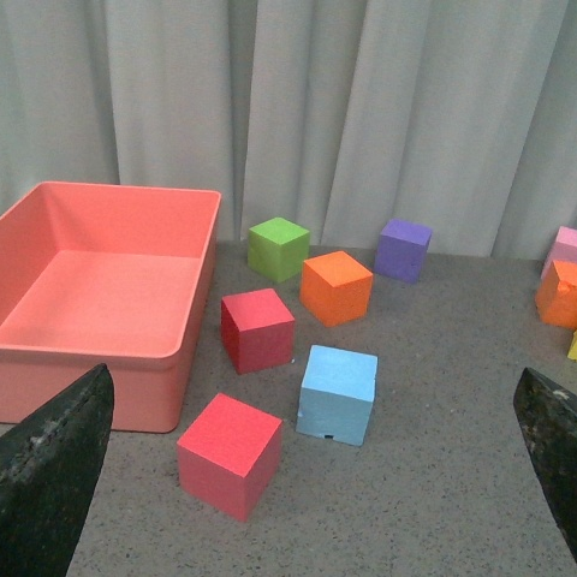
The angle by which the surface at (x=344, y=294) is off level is 88°.
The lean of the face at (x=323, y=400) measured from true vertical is 2°.
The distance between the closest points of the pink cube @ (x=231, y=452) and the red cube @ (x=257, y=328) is 8.7 cm.
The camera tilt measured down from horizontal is 32°.
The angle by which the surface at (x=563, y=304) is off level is 87°.
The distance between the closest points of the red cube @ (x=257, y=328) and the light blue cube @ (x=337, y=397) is 4.4 cm.
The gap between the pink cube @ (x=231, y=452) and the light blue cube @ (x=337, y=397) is 4.2 cm.
